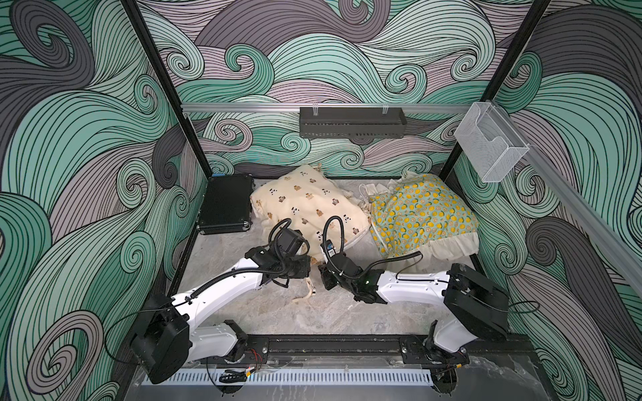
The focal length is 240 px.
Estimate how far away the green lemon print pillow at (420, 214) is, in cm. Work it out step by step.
Actual span ≈ 41.9 cm
Opposite edges: (369, 217), (472, 212)
Span in the image = √((472 − 369)² + (217 − 212)²) = 103 px
Depth = focal length × actual span ÷ span in the image = 240 × 41.9 ÷ 103 = 97.6 cm
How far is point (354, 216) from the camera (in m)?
1.003
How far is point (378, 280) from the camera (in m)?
0.616
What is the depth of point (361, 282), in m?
0.663
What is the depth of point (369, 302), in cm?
62.4
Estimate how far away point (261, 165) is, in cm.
123.9
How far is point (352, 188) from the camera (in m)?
1.195
